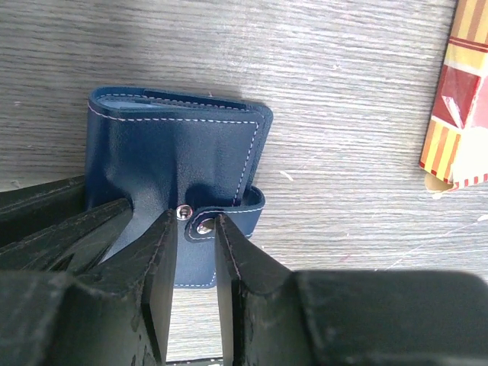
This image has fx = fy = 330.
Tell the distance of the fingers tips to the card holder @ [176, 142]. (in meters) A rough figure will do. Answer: 0.04 m
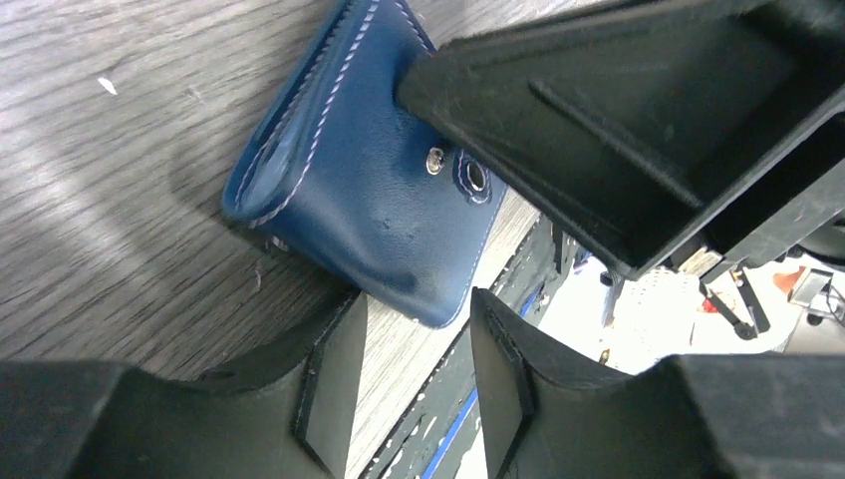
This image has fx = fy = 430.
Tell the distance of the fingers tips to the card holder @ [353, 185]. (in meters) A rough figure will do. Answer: 0.05 m
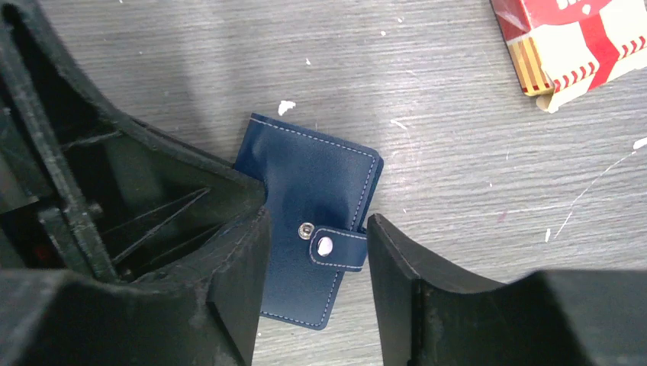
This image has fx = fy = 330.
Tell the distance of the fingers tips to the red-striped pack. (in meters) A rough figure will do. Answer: 0.16 m
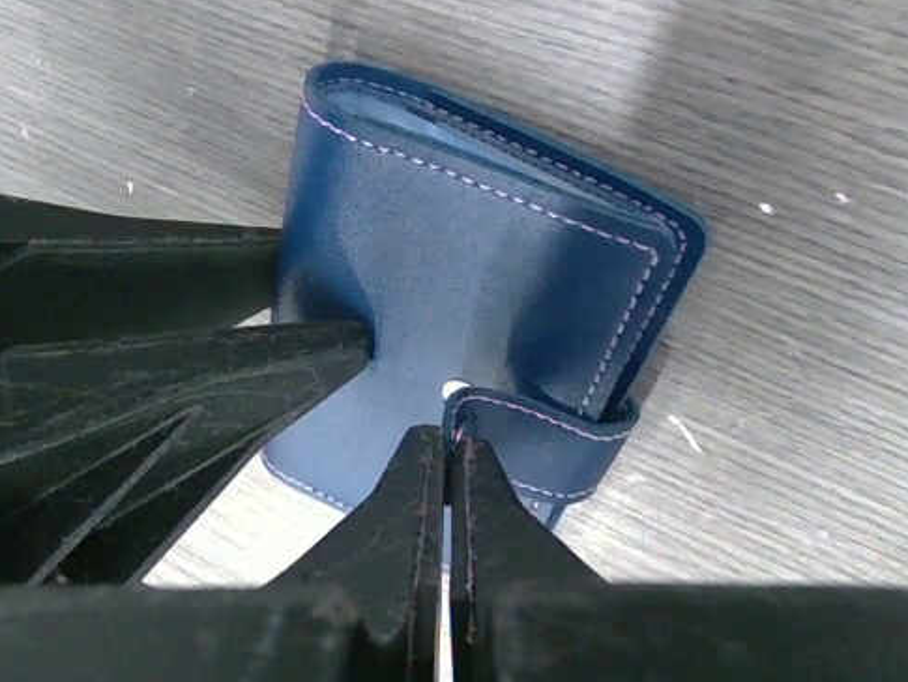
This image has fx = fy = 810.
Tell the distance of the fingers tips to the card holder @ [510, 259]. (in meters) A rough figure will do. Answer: 0.04 m
